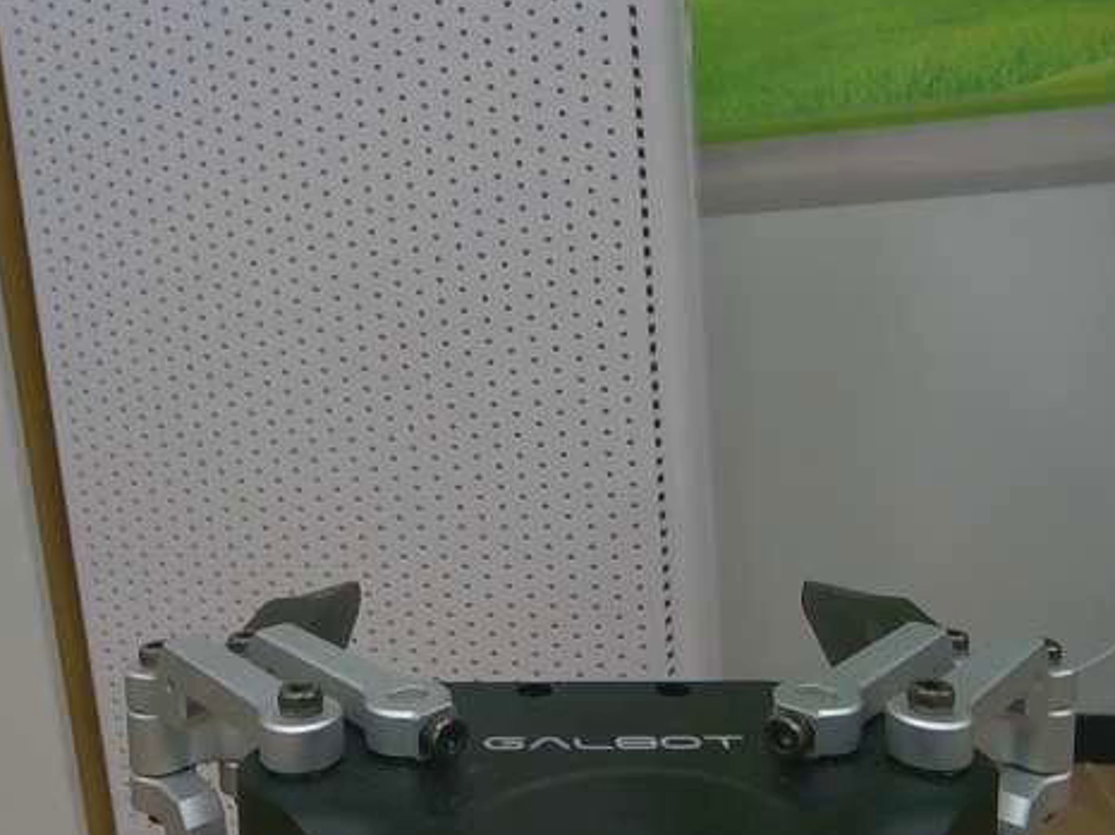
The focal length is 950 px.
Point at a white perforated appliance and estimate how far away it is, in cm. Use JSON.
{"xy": [348, 58], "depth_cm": 69.8}
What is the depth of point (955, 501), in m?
1.125
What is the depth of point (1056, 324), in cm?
106.9
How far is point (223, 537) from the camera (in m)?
0.786
